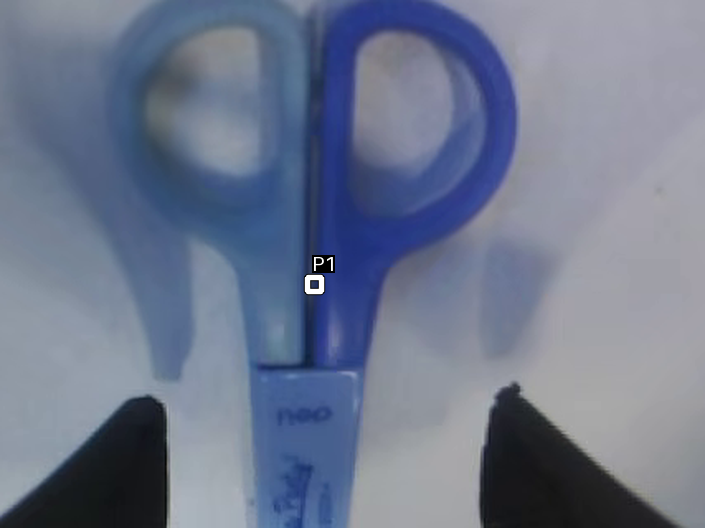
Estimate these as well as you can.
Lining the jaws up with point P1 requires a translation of 0.1 inches left and 1.0 inches up.
